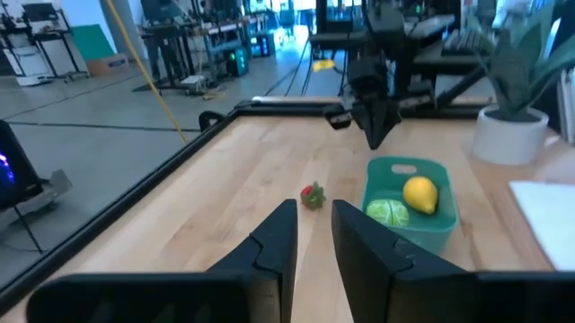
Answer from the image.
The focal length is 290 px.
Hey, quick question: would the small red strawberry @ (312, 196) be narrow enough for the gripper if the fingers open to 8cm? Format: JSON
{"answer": true}
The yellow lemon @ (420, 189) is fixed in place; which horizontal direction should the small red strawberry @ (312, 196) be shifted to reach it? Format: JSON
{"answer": "right"}
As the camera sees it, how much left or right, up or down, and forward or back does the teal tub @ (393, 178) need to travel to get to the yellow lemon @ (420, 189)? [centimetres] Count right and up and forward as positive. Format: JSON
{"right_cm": 1.5, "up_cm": -1.3, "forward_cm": -5.5}
